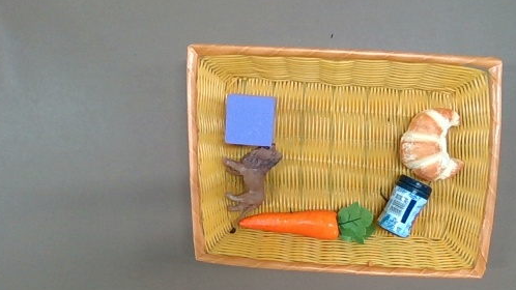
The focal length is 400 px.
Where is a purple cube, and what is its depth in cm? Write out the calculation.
Position in the image: (251, 114)
Opposite edges: (248, 145), (251, 95)
Span in pixels = √((251 − 248)² + (145 − 95)²) = 50 px
Actual span ≈ 6.1 cm
Depth = focal length × actual span / span in pixels = 400 × 6.1 / 50 = 48.8 cm
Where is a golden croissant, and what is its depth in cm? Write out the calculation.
Position in the image: (423, 148)
Opposite edges: (427, 110), (433, 180)
Span in pixels = √((433 − 427)² + (180 − 110)²) = 70 px
Actual span ≈ 9.3 cm
Depth = focal length × actual span / span in pixels = 400 × 9.3 / 70 = 53.1 cm
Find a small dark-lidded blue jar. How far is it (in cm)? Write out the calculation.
Position in the image: (409, 197)
Opposite edges: (391, 232), (417, 181)
Span in pixels = √((417 − 391)² + (232 − 181)²) = 57 px
Actual span ≈ 7.6 cm
Depth = focal length × actual span / span in pixels = 400 × 7.6 / 57 = 53.3 cm
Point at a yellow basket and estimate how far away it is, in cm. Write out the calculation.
Position in the image: (347, 104)
Opposite edges: (189, 155), (497, 168)
Span in pixels = √((497 − 189)² + (168 − 155)²) = 308 px
Actual span ≈ 39.3 cm
Depth = focal length × actual span / span in pixels = 400 × 39.3 / 308 = 51.0 cm
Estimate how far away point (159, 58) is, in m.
0.560
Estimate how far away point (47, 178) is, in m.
0.589
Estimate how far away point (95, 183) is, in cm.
58.8
